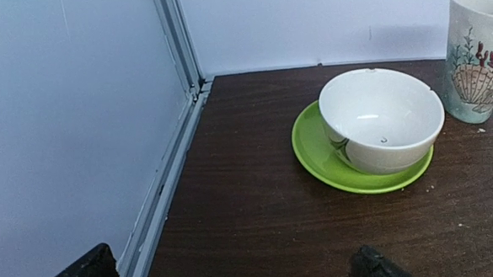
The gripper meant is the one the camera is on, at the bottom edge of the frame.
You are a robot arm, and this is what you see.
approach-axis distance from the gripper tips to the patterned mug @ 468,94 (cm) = 17.2
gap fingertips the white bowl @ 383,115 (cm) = 24.3
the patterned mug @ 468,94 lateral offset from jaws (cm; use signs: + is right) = 26.5
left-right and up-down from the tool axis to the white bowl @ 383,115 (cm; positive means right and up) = 15.7, -2.2
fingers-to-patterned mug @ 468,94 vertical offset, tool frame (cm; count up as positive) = 1.1
